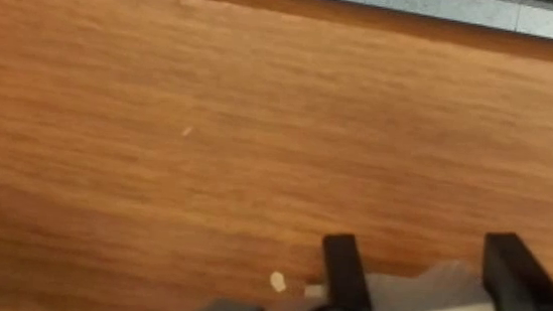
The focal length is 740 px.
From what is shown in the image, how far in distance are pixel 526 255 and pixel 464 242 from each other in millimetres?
43

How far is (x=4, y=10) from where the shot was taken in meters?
0.201

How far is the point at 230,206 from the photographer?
19.8 centimetres

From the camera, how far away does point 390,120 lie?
19.4 centimetres

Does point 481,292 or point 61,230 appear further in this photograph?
point 61,230

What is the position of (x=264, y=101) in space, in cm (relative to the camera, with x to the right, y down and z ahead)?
(-0.3, -1.4, 19.7)

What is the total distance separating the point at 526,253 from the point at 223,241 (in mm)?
82

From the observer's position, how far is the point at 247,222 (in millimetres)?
198

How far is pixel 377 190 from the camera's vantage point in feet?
0.640

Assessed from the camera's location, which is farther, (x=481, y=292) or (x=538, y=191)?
(x=538, y=191)

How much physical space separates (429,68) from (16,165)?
0.113m

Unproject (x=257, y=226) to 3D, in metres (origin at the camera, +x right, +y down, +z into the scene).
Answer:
(-0.005, 0.019, 0.198)

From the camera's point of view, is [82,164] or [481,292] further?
[82,164]

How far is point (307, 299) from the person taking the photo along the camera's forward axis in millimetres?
185

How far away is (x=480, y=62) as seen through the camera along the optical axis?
0.192 meters

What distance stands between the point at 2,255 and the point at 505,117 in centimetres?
14.0

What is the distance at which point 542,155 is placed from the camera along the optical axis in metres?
0.192

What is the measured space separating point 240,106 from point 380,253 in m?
0.054

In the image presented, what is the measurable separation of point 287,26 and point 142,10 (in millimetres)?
38

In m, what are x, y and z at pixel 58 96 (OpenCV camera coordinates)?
(-0.058, -0.016, 0.201)

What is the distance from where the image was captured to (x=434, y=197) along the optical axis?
194 millimetres
